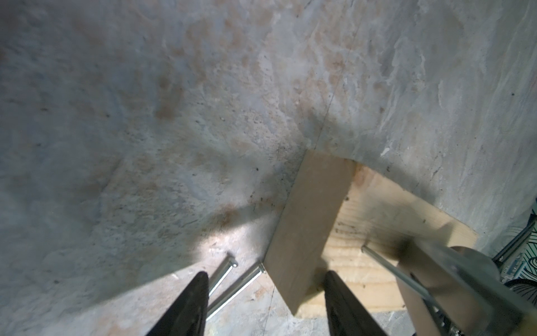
(1) Are my fingertips within 2.8 centimetres of the wooden board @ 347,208? (yes/no)
Solution: no
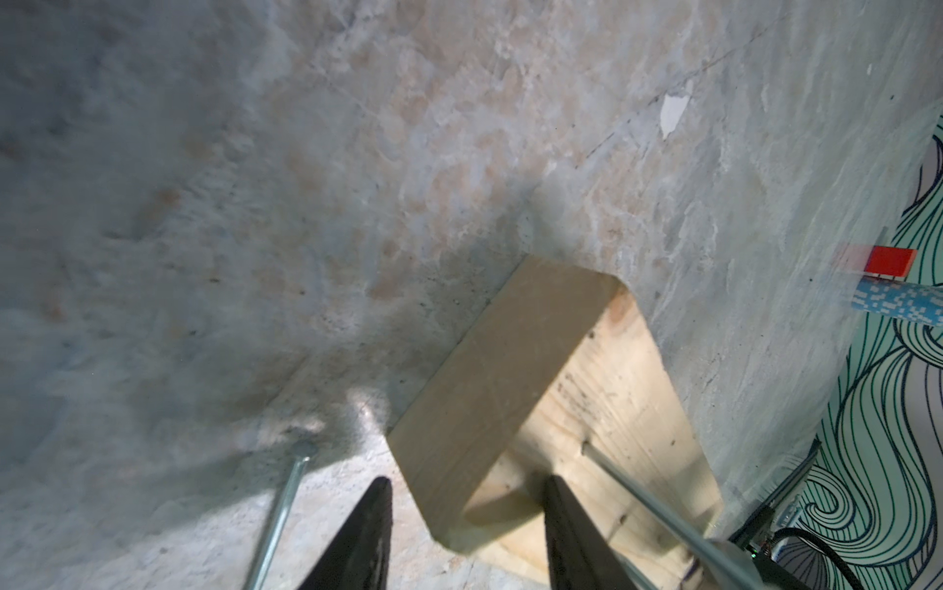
(2) Are my fingertips within 6 centimetres of the wood block @ 551,377? (yes/no)
Solution: yes
